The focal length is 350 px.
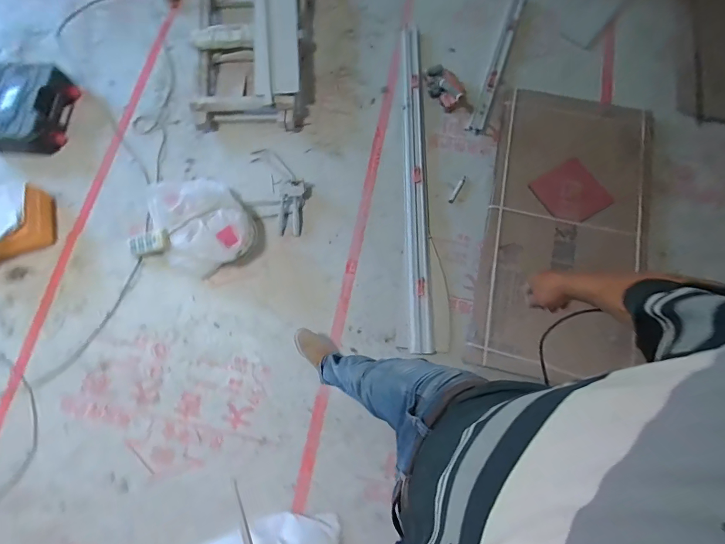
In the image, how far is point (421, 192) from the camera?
1383mm

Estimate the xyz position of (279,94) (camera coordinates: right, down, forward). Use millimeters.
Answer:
(-348, -743, 1449)

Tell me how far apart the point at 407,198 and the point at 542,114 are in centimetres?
53.2

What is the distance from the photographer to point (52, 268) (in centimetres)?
140.7

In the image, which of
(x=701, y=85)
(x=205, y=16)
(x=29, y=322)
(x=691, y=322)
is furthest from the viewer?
(x=205, y=16)

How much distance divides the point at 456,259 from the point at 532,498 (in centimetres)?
118.5

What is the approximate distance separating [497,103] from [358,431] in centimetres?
147.2

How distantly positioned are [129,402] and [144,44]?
1692 mm

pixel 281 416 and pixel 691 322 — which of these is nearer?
pixel 691 322

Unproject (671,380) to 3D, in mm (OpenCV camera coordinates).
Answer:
(161, 57, 181)

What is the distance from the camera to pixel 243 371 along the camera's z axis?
126.7cm

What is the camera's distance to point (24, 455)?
1233mm

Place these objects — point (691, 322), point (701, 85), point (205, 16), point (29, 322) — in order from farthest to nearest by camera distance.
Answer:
1. point (205, 16)
2. point (29, 322)
3. point (701, 85)
4. point (691, 322)

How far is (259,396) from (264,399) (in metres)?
0.02

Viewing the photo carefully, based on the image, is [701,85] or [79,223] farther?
[79,223]

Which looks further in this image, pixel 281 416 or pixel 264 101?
pixel 264 101

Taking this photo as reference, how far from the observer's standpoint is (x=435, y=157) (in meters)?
1.52

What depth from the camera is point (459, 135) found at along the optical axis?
1.43 metres

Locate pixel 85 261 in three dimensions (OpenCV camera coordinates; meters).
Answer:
(-1.129, -0.042, 1.409)

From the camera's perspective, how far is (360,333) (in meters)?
1.28

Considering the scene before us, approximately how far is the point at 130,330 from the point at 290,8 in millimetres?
1497

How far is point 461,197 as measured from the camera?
136.6cm

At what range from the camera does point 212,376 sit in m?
1.30
